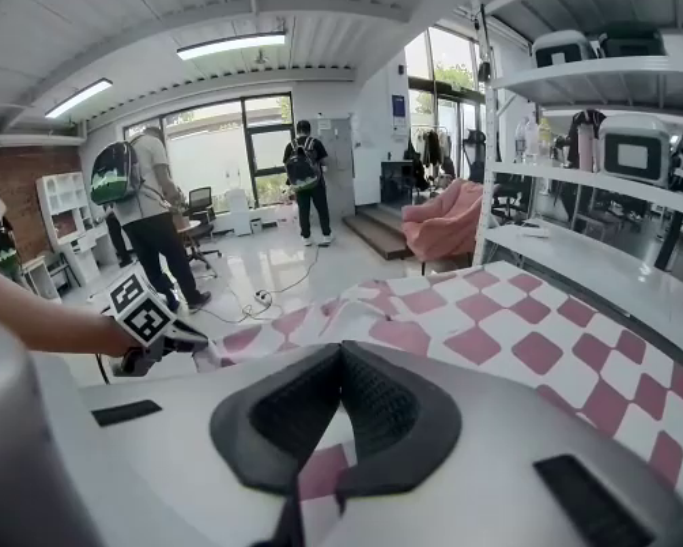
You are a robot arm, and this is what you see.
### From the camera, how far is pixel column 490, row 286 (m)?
Around 0.42m.

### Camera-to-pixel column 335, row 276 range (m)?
Depth: 2.06m.

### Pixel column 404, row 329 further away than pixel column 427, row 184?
No

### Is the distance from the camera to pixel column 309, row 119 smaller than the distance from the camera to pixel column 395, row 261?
No

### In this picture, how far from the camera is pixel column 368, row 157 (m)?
3.24m.

